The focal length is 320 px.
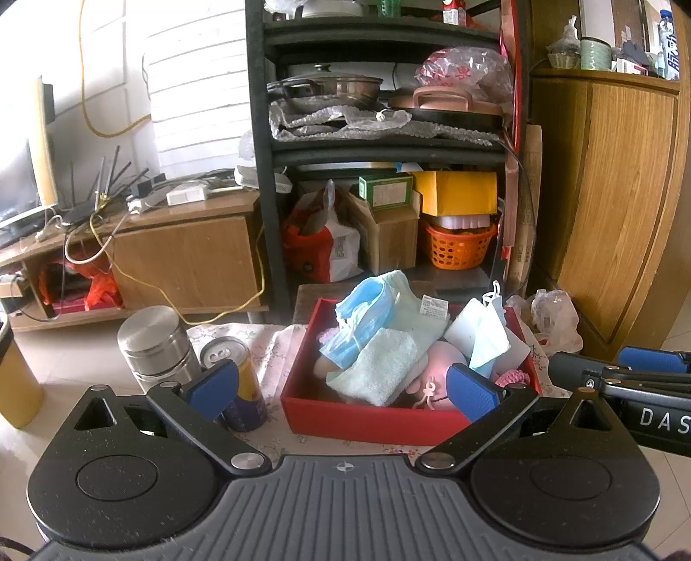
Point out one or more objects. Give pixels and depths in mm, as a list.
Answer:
- bench (277, 345): 479 mm
- red box (367, 421): 313 mm

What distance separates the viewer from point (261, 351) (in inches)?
18.45

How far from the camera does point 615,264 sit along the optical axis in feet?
1.851

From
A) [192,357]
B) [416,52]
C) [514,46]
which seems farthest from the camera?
[416,52]

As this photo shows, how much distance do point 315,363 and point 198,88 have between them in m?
0.884

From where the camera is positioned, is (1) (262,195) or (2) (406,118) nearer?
(2) (406,118)

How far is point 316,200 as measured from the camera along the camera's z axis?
85.7 centimetres

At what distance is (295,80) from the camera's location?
48.8cm

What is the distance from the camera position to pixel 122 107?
788mm

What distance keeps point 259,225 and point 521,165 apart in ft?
2.007

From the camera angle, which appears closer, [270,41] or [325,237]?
[270,41]

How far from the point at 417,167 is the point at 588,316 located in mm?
638

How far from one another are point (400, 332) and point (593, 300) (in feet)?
2.214

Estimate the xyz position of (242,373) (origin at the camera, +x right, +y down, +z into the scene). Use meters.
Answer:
(-0.102, 0.083, 0.305)

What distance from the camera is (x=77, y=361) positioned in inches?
30.48

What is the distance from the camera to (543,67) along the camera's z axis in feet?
2.283

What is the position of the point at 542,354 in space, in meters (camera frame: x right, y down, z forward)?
(0.307, 0.098, 0.427)

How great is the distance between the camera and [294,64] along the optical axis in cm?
80.0
